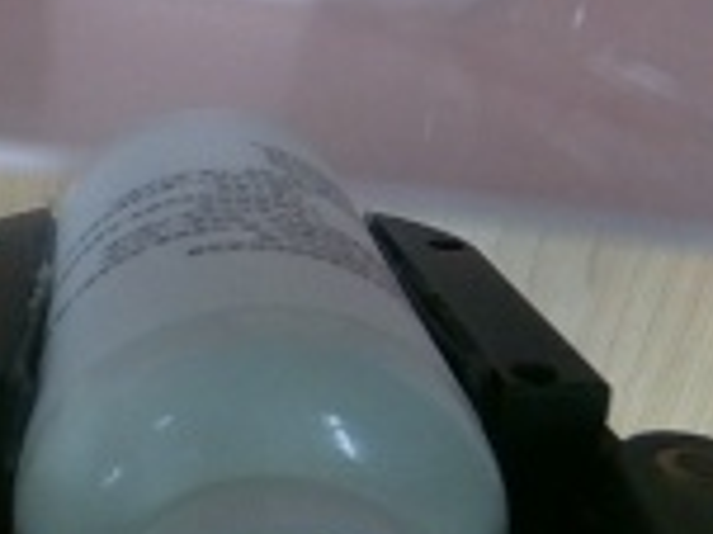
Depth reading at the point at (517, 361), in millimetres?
about 83 mm

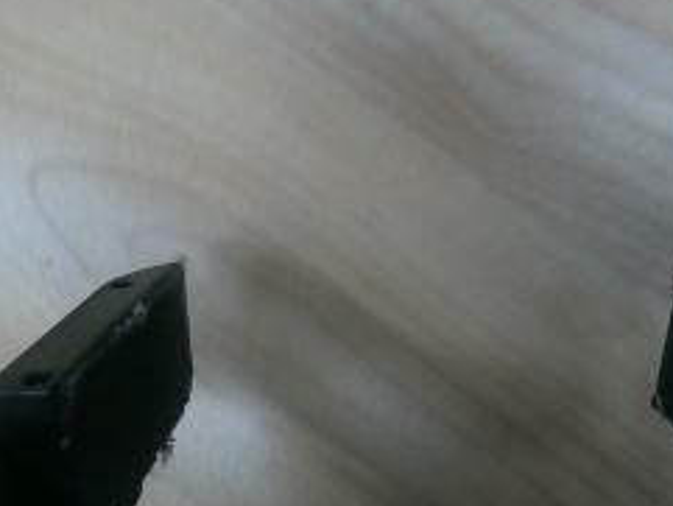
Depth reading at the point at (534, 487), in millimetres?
about 113 mm

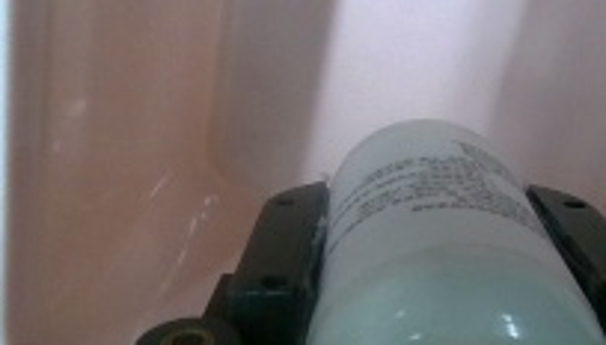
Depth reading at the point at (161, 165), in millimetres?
about 216 mm

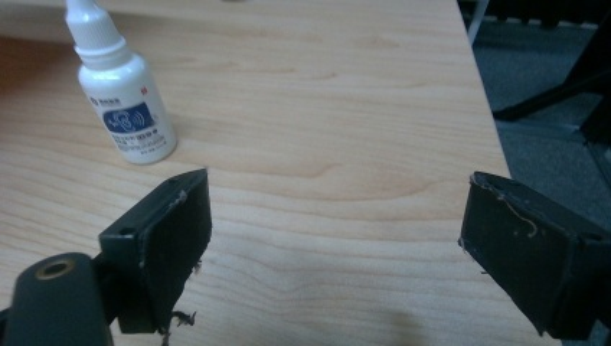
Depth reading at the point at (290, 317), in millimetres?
about 115 mm

